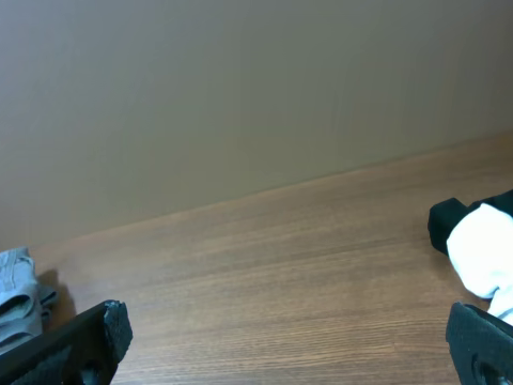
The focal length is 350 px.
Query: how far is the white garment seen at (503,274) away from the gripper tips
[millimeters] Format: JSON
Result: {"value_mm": 261}
